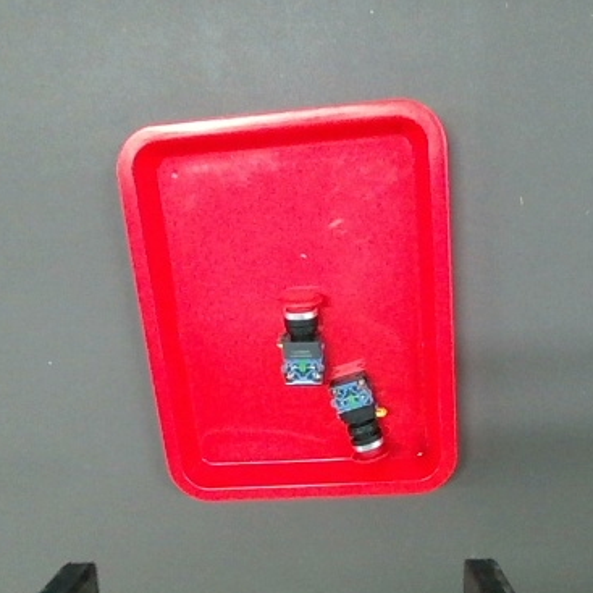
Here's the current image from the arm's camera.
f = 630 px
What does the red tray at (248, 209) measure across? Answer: 10.5 inches
